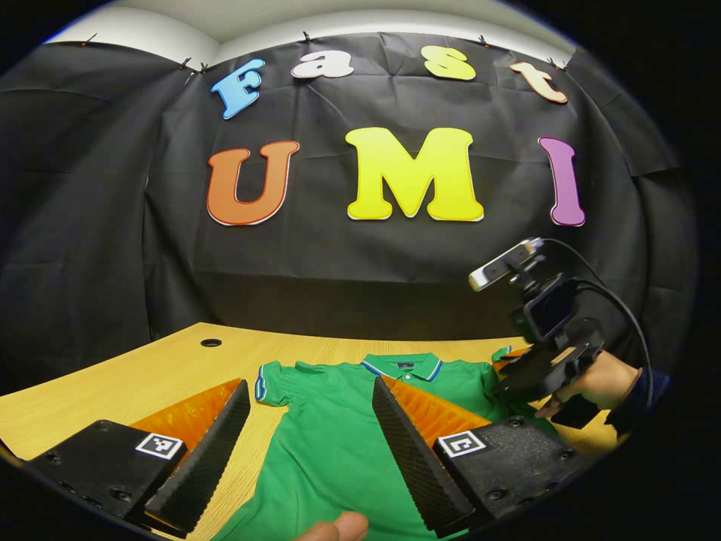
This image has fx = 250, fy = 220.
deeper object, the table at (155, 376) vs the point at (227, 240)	The point at (227, 240).
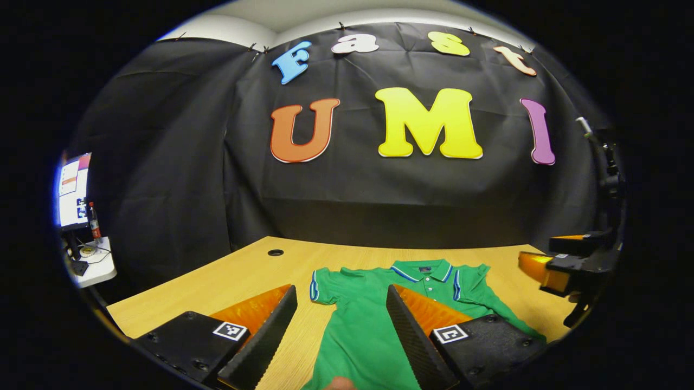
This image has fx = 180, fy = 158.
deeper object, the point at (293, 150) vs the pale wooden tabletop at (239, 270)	The point at (293, 150).
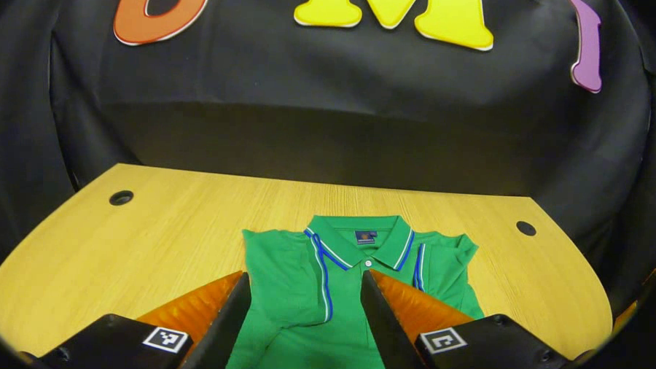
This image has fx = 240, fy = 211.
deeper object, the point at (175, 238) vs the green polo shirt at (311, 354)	The point at (175, 238).
